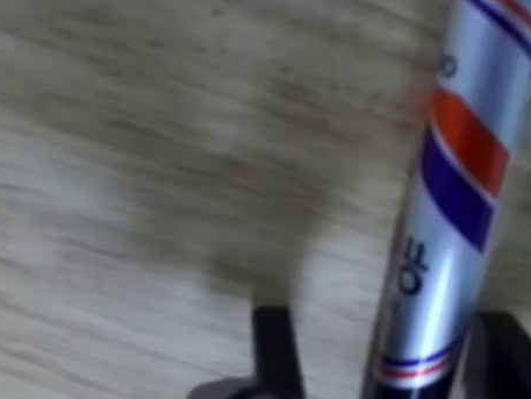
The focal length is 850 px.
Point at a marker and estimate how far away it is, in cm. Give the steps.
Pixel: (443, 221)
Opposite edges: (416, 164), (501, 187)
Size in pixels = √((501 − 416)² + (187 − 164)²) = 88 px
Real size ≈ 1.4 cm
Distance = focal length × real size / size in pixels = 850 × 1.4 / 88 = 13.5 cm
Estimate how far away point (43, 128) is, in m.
0.15
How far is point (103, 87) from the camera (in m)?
0.15
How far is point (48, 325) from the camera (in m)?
0.17
